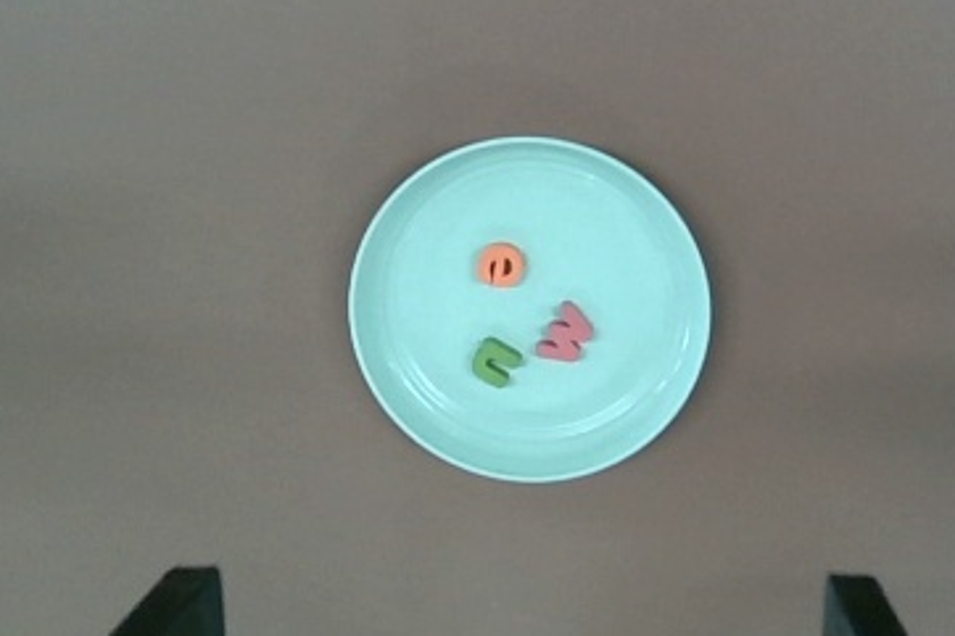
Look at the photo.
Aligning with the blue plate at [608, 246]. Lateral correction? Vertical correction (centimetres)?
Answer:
1.9 right, 0.1 up
